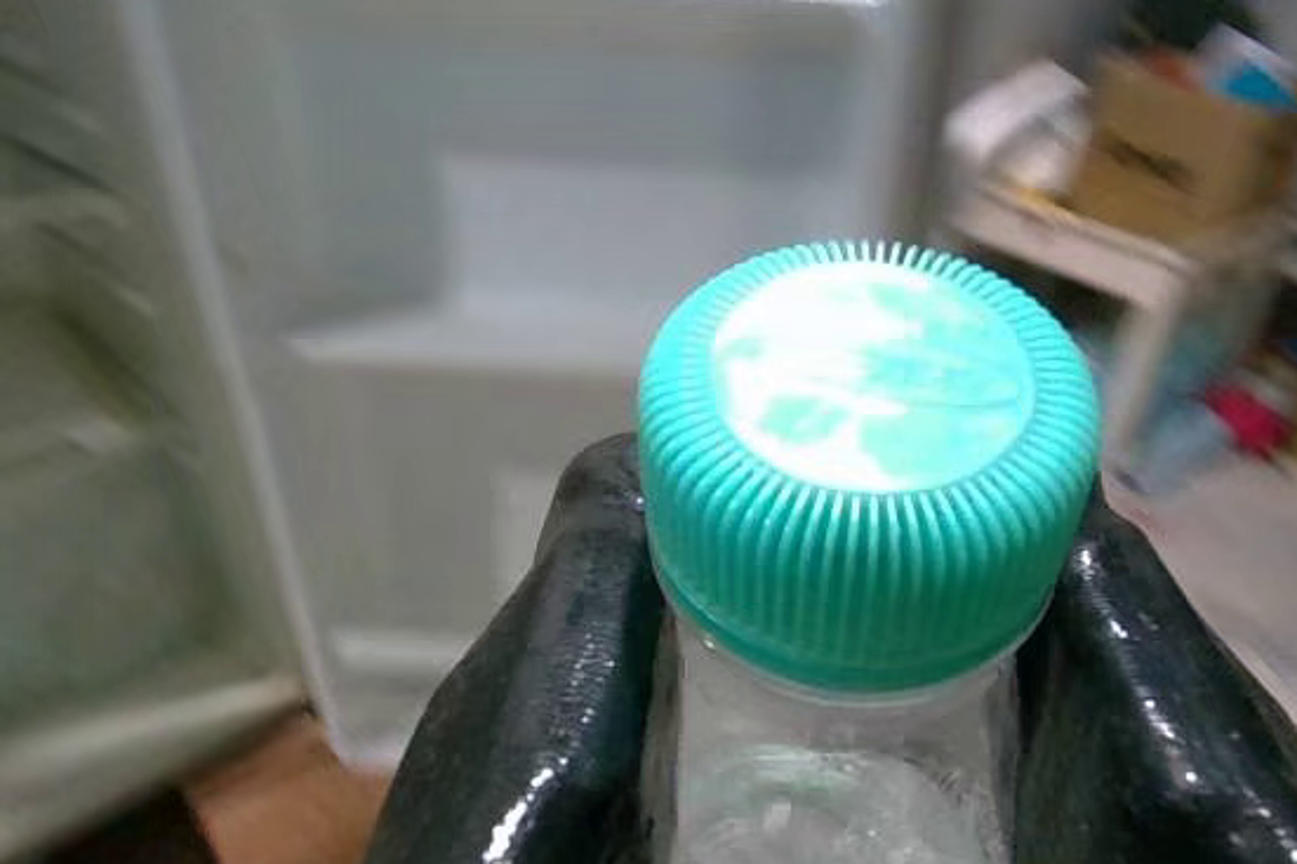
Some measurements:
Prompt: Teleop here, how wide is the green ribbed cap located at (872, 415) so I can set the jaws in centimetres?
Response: 3.2 centimeters

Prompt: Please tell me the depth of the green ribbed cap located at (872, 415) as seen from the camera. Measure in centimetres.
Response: 6.5 centimeters

